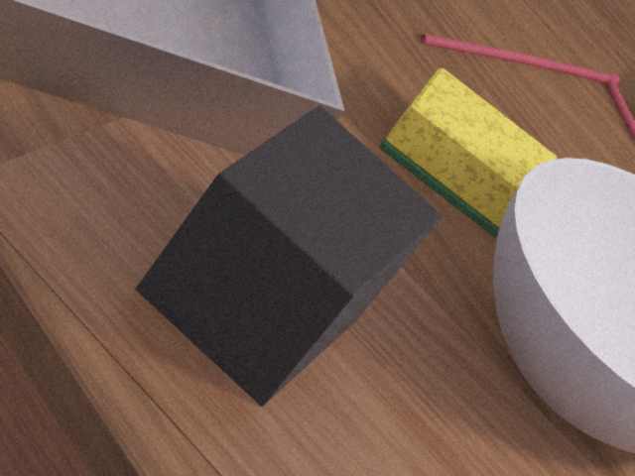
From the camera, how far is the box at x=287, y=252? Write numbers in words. Eight hundred seventy-seven millimetres
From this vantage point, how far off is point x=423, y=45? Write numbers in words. One thousand two hundred forty millimetres
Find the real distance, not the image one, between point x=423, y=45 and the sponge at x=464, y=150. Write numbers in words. One hundred fifty-one millimetres
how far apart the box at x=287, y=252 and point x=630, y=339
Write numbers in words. Three hundred twelve millimetres
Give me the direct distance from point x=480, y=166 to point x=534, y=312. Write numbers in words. One hundred fifty-three millimetres
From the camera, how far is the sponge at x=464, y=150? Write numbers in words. One thousand one hundred nine millimetres
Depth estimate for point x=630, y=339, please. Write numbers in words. One thousand one hundred fifteen millimetres
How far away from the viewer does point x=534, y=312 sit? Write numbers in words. Nine hundred eighty millimetres
